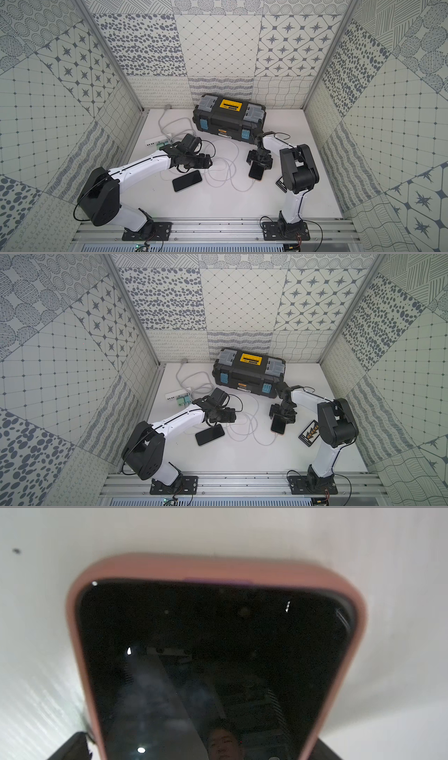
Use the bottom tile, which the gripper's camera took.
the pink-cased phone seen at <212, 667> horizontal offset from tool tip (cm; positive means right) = +0.6
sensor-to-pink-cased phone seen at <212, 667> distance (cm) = 6.8
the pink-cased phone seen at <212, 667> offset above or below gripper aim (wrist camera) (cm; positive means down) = -4.4
